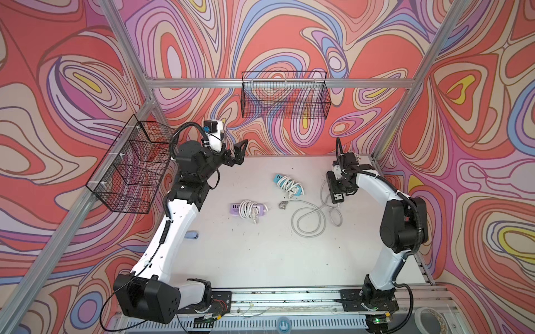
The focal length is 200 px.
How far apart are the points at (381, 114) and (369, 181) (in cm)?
60.8
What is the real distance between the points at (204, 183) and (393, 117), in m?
1.01
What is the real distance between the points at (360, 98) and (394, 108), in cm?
19.5
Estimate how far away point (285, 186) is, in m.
1.02
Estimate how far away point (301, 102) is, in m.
1.01
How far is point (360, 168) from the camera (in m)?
0.71
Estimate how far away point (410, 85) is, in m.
0.92
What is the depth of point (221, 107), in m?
1.02
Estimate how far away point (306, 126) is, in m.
1.12
